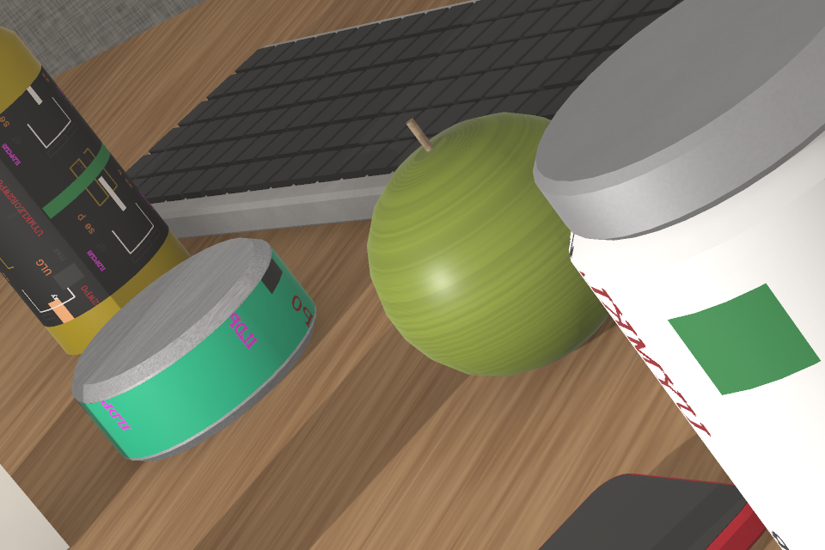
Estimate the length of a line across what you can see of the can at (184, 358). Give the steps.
Actual span: about 8.4 cm
Edges: (99, 427), (291, 273)
Span in the image = sqrt((291 - 99)^2 + (427 - 273)^2) = 246 px
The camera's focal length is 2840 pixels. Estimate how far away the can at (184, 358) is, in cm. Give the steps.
Depth = focal length * actual span / span in the image = 2840 * 8.4 / 246 = 97.0 cm
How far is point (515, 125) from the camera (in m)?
0.800
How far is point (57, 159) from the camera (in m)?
1.099
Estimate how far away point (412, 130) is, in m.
0.803
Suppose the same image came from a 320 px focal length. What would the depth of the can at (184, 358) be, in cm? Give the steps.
Depth = focal length * actual span / span in the image = 320 * 8.4 / 246 = 10.9 cm
